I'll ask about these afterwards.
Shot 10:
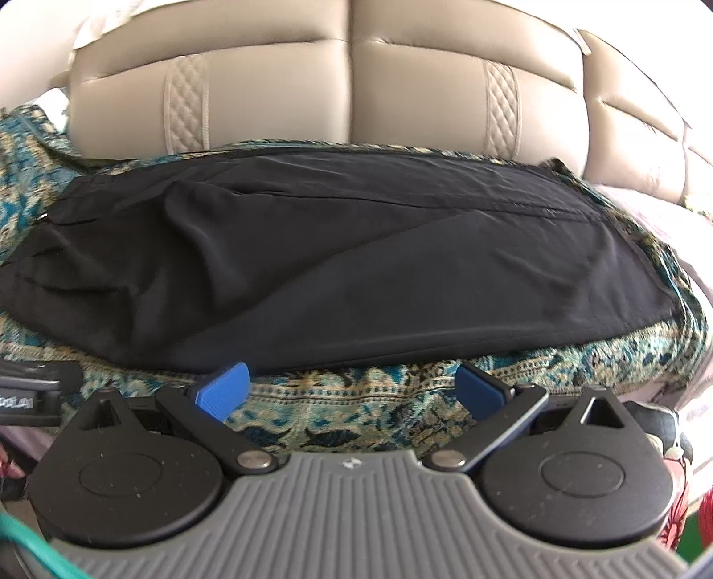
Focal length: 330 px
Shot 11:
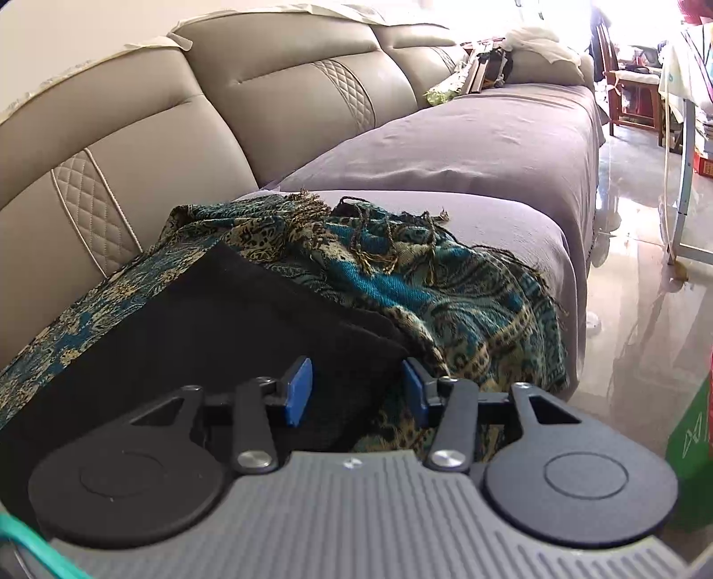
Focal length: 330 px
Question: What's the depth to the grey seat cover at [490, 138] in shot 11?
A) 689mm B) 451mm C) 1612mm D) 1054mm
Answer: B

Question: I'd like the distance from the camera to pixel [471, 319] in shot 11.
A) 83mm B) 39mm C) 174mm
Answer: C

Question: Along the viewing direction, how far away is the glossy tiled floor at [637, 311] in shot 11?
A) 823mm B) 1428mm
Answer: A

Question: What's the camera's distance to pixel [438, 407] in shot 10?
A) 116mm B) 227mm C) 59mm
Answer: B

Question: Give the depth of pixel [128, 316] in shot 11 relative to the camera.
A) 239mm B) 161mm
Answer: A

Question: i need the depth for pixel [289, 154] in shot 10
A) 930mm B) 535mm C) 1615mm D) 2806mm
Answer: B

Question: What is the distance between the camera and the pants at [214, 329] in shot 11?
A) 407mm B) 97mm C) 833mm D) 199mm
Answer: D

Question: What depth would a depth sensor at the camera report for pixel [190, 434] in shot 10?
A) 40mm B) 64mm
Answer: B

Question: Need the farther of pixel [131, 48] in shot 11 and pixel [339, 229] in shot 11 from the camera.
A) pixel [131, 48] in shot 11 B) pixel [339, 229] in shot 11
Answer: A

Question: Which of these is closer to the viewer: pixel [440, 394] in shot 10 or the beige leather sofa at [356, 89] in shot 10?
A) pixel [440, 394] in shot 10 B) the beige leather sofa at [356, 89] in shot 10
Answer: A

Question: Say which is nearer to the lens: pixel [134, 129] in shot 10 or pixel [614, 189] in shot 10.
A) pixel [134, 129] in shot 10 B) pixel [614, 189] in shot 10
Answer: A

